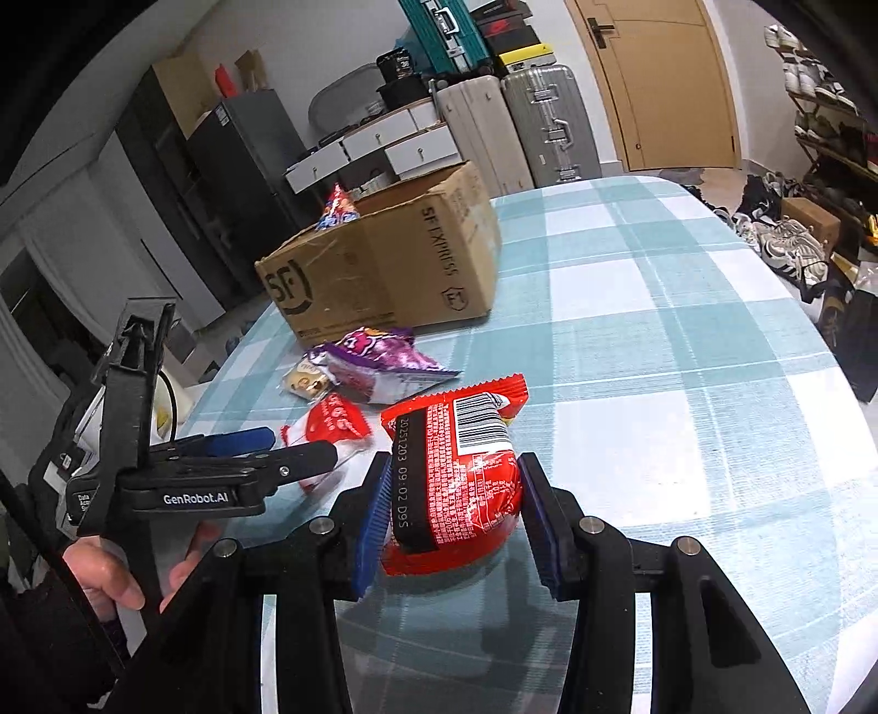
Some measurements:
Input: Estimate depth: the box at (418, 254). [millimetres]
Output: 222 millimetres
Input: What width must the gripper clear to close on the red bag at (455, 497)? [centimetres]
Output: 4.1 centimetres
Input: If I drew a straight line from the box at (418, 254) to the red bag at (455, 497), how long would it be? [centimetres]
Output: 17.7 centimetres
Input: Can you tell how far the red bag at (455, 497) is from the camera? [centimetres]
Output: 9.8 centimetres
